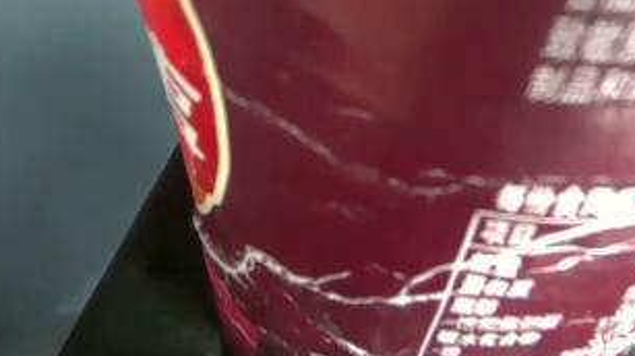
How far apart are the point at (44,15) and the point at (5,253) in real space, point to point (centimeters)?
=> approx. 10.3 centimetres
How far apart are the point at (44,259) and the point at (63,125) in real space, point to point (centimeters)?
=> approx. 5.2 centimetres
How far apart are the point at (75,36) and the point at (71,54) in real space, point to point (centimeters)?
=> approx. 1.0 centimetres
